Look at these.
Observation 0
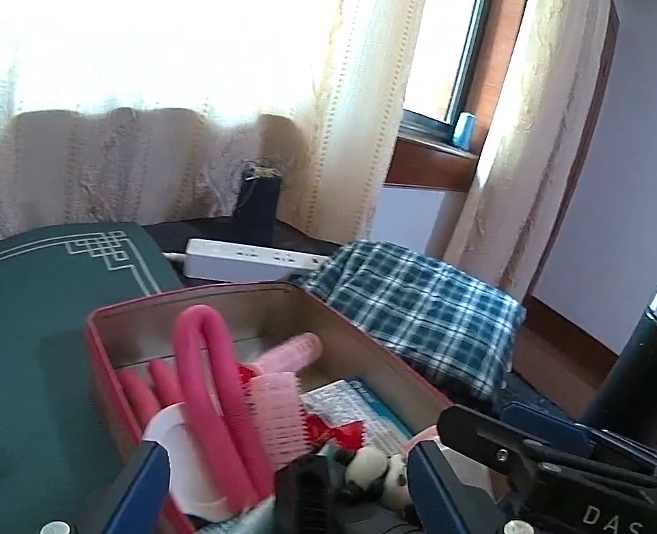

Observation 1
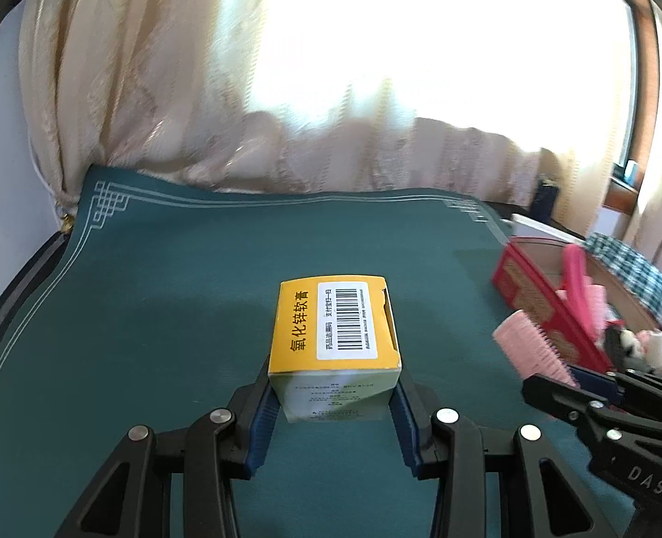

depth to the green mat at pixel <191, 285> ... 296 mm.
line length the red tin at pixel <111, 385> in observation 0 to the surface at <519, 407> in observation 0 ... 228 mm.
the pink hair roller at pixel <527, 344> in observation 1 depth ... 132 mm.
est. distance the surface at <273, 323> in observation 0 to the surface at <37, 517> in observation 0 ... 247 mm.
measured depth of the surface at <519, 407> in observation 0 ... 215 mm.
